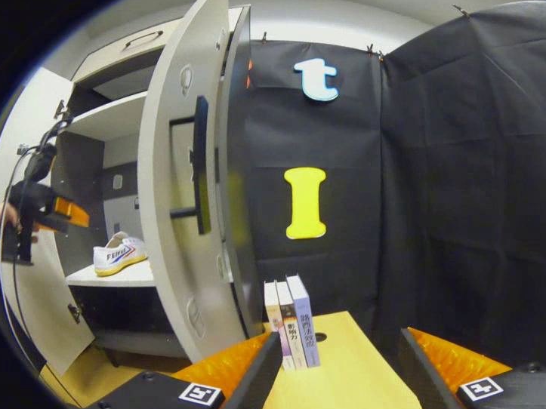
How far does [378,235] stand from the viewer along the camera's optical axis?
982 mm

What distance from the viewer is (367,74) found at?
99.5 centimetres

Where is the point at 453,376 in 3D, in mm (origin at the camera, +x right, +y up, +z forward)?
(68, -80, 52)

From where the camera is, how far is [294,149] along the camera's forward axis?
2.972ft

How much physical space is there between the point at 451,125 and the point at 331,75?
2.050 feet

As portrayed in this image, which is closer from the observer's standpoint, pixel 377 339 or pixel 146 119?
pixel 146 119

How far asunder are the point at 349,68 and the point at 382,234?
943 mm

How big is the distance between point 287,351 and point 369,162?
87.9 centimetres

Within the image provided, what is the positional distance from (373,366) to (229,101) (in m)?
0.74

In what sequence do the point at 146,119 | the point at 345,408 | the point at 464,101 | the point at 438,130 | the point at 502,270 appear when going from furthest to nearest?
the point at 438,130, the point at 464,101, the point at 502,270, the point at 345,408, the point at 146,119

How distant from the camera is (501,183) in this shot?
0.42 metres

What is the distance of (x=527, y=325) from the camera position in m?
0.26

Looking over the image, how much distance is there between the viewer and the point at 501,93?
0.37 m

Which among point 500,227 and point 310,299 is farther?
point 310,299

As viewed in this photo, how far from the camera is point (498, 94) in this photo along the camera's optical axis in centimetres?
38.1

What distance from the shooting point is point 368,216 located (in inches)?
38.20

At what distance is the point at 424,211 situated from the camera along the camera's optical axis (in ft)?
2.38

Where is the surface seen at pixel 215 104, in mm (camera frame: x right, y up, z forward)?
(-118, 210, 409)

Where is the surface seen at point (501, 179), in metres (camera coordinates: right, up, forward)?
(0.580, 0.096, 0.417)

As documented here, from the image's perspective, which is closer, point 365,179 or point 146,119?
point 146,119

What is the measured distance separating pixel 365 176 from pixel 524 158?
66.4cm

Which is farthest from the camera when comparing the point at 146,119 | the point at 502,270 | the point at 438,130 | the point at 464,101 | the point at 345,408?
the point at 438,130

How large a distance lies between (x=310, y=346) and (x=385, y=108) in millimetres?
1104
